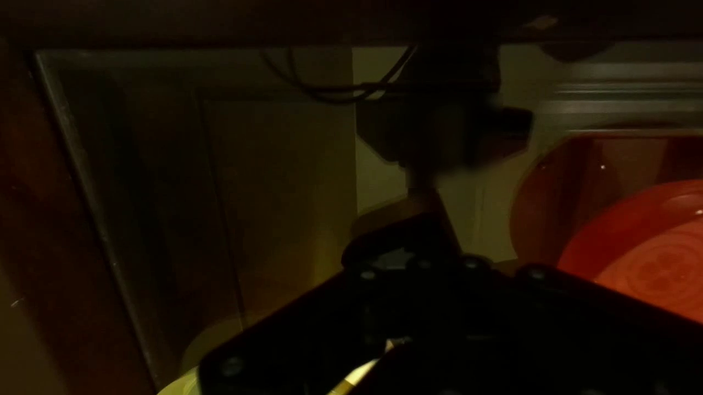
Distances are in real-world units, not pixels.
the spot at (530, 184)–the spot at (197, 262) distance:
0.274 m
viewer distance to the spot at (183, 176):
0.313 m
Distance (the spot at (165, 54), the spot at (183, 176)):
0.148 m
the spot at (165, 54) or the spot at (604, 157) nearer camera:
The spot at (165, 54)
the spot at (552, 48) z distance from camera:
0.161 m
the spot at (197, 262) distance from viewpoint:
0.351 m
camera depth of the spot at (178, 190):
0.319 m
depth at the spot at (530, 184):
0.256 m
